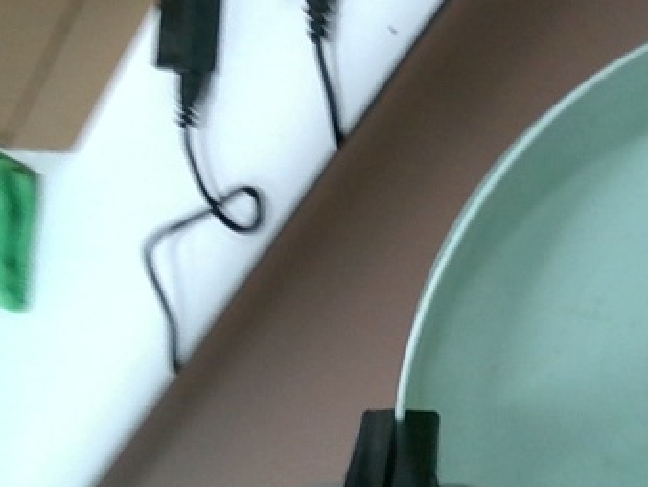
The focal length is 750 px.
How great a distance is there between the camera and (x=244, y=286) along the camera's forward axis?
0.551m

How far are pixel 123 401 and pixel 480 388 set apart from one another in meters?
0.535

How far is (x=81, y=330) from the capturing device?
701mm

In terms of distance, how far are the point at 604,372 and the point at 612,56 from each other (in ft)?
0.736

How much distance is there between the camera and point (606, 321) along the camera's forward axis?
0.176 metres

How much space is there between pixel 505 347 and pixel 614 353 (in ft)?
0.103

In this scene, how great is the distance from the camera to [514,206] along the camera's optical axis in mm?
157

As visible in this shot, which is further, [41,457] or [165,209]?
[41,457]

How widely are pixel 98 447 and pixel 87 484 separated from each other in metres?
0.040

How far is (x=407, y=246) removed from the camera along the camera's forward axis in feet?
1.465

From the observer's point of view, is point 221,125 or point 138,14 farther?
point 138,14

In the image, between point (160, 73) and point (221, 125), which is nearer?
point (221, 125)

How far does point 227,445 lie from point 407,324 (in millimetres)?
194

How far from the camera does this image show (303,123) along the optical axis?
1.653 ft

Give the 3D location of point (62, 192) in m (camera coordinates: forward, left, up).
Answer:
(0.715, 0.234, 0.048)

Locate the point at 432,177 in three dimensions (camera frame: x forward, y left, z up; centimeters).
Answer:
(43.1, -6.4, 3.9)

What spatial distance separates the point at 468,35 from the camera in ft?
1.340

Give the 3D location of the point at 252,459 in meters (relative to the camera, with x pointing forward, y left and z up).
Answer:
(0.553, 0.048, -0.151)

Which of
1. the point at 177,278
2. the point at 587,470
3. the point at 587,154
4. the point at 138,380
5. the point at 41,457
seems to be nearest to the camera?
the point at 587,154

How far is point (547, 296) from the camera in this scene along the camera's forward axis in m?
0.170

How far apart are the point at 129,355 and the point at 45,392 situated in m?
0.144

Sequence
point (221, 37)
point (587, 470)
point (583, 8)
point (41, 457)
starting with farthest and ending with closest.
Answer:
1. point (41, 457)
2. point (221, 37)
3. point (583, 8)
4. point (587, 470)

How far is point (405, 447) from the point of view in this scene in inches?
5.76
